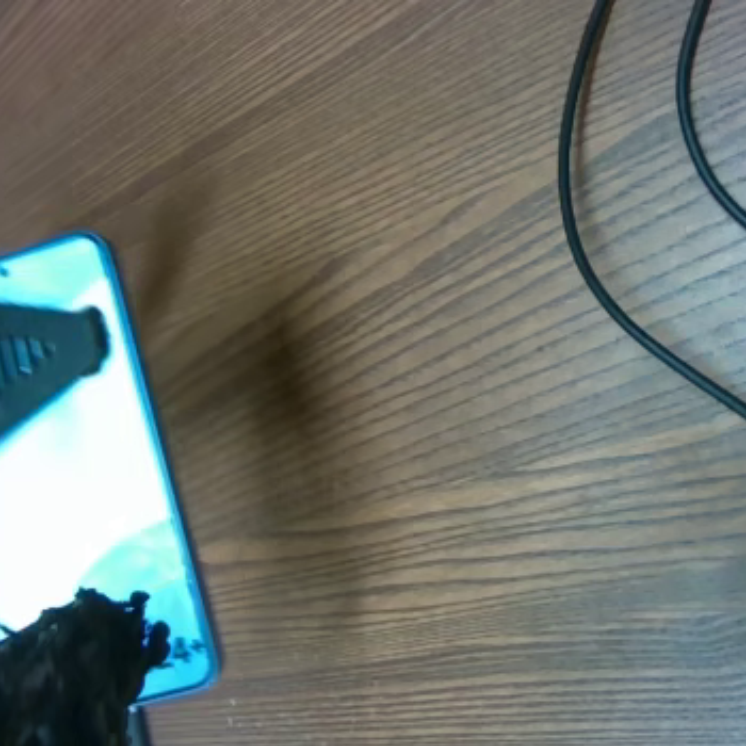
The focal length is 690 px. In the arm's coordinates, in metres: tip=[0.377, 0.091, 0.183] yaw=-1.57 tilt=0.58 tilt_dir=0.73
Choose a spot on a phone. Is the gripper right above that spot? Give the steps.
Phone: pixel (67, 497)
Spot straight below the gripper: (676, 466)
Error right in the picture ≈ -0.182 m
Error up in the picture ≈ -0.007 m
Picture right, in the arm's axes = (cos(yaw), sin(yaw)) = (cos(-1.57), sin(-1.57)) = (0.001, -1.000)
Picture up, in the arm's axes = (-sin(yaw), cos(yaw)) = (1.000, 0.001)
Move = error right × picture right + error up × picture up = -0.182 × (0.001, -1.000) + (-0.007) × (1.000, 0.001) = (-0.007, 0.182) m
Goal = tip + move = (0.377, 0.091) + (-0.007, 0.182) = (0.370, 0.273) m
Distance to move = √((-0.007)² + 0.182²) = 0.182 m
Lined up (within 0.02 m)? 0.182 ≥ 0.02, so no
